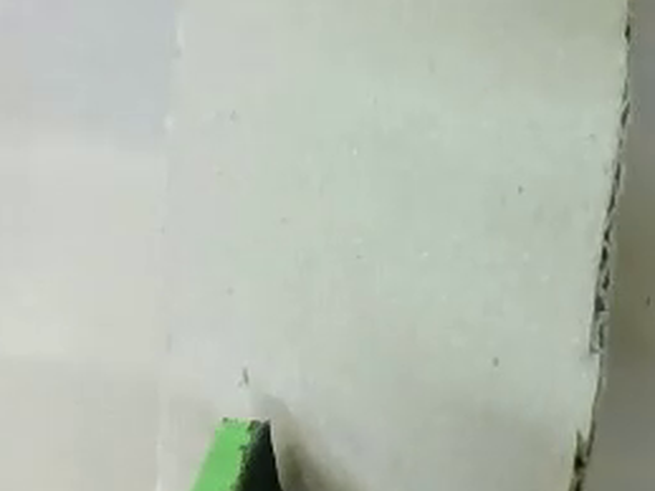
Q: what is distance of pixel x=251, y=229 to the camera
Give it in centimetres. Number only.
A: 15.5
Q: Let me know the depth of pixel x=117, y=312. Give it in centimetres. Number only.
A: 31.7
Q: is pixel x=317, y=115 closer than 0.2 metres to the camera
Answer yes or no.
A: Yes.
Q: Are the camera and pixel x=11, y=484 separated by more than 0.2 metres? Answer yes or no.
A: Yes.
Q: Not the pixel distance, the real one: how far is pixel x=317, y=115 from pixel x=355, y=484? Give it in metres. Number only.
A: 0.056
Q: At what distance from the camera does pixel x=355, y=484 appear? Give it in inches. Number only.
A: 5.3
